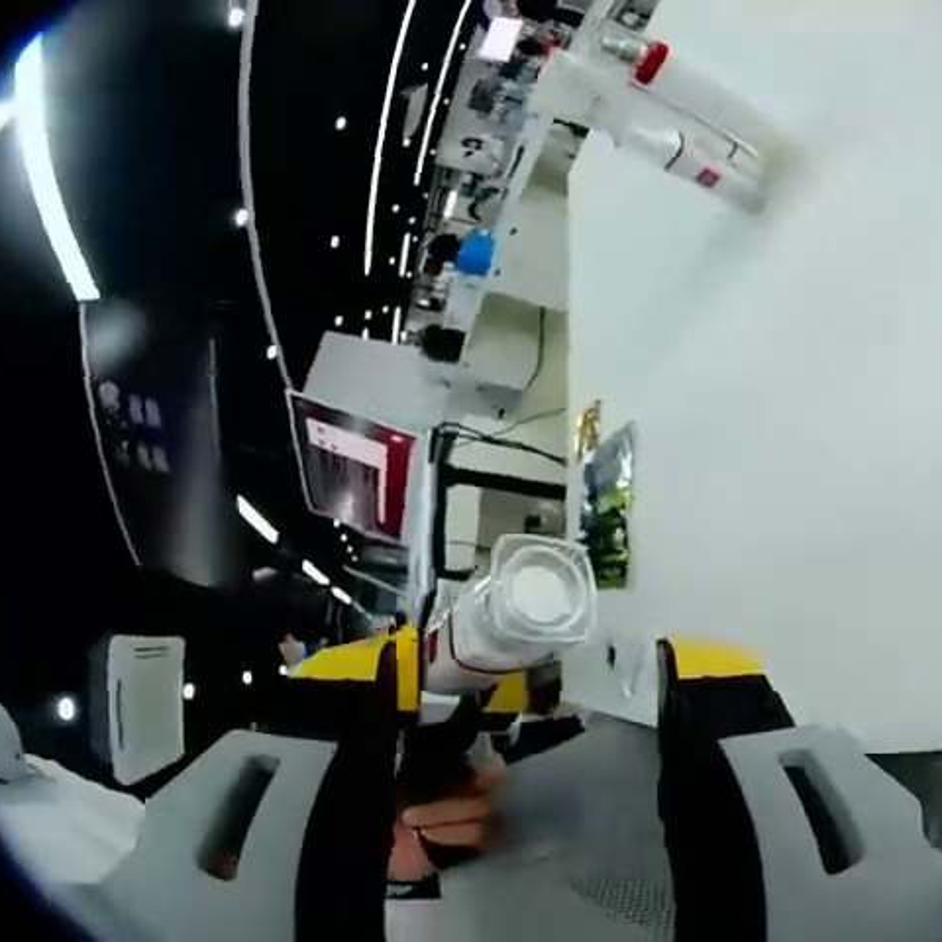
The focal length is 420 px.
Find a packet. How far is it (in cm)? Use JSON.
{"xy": [607, 530], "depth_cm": 40.3}
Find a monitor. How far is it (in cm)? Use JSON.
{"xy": [356, 471], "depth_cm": 69.0}
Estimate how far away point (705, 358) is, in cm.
29.6
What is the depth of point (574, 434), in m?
0.556
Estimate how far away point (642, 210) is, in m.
0.446
